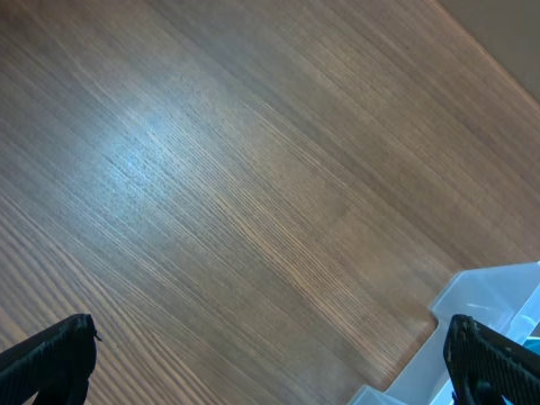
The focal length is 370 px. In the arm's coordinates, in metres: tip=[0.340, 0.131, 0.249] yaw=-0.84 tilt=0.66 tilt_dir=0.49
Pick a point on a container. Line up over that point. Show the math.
Container: at (538, 286)
Going straight down, the gripper lands at: (221, 287)
Offset right in the picture ≈ 0.221 m
Offset up in the picture ≈ 0.007 m
Picture right, in the arm's axes = (cos(yaw), sin(yaw)) = (cos(-0.84), sin(-0.84)) = (0.667, -0.745)
Picture up, in the arm's axes = (-sin(yaw), cos(yaw)) = (0.745, 0.667)
Move = offset right × picture right + offset up × picture up = 0.221 × (0.667, -0.745) + 0.007 × (0.745, 0.667) = (0.153, -0.160) m
Target = tip + move = (0.340, 0.131) + (0.153, -0.160) = (0.493, -0.029) m
Length of the move = √(0.153² + (-0.160)²) = 0.221 m
Lined up before moving (within 0.02 m)? 0.221 ≥ 0.02, so no
